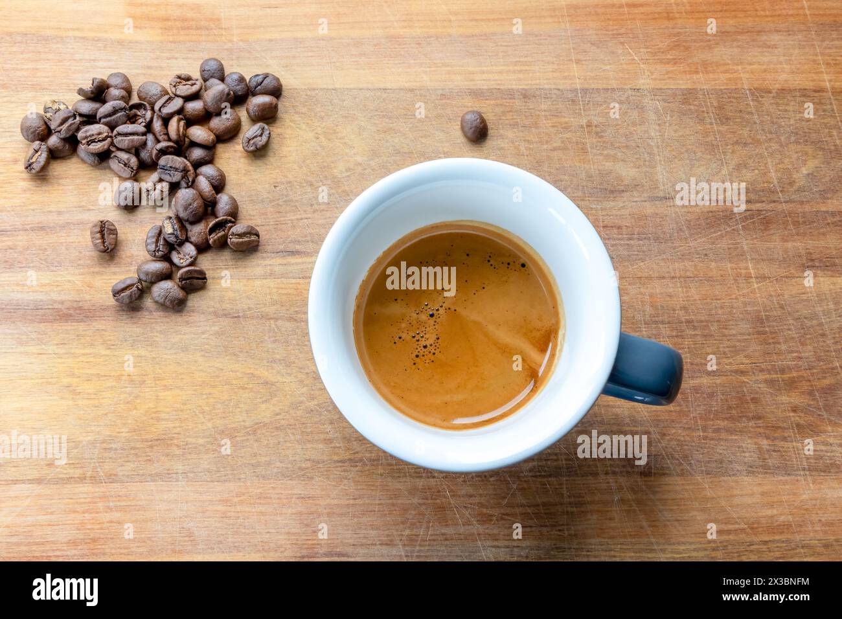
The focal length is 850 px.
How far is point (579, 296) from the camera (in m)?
0.243
